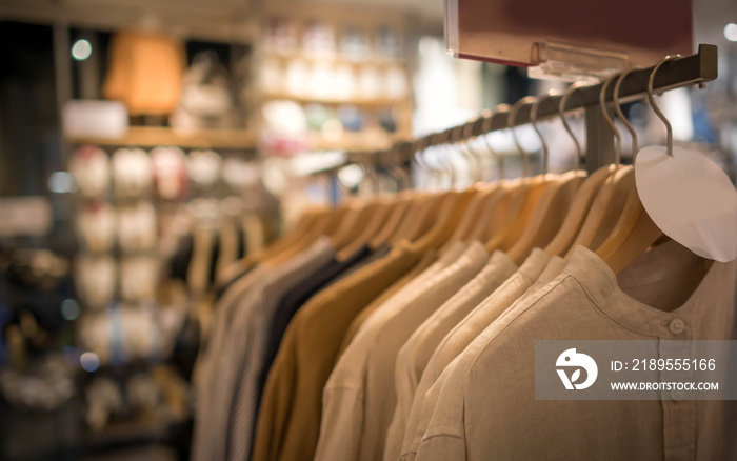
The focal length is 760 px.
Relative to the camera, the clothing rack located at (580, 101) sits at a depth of 36.6 inches.
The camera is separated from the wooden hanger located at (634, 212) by 32.1 inches.
